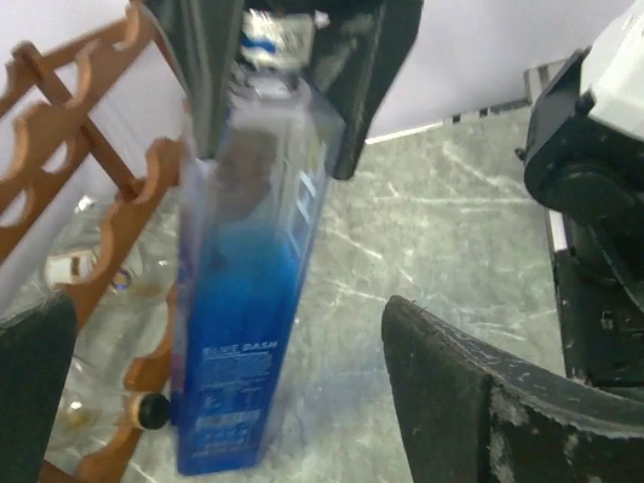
How much more depth does the surface at (x=481, y=153) have than the surface at (x=120, y=212)? Round it.
about 11 centimeters

How much more depth does the surface at (x=28, y=109) have than the surface at (x=211, y=308)? Round it.
about 12 centimeters

How much more depth does the surface at (x=512, y=251) have than the bottle near (x=251, y=277)? Round it.
about 20 centimeters

How much more depth does the surface at (x=446, y=154) have than the surface at (x=263, y=127)? Round it.
about 36 centimeters

Not the pixel distance, the real one: how far is the bottle near (x=251, y=277) from the surface at (x=28, y=109)? Round it.
about 26 centimeters

Taking depth into account, what's the distance between the surface at (x=446, y=154) and the surface at (x=263, y=127)? Round it.
about 40 centimeters

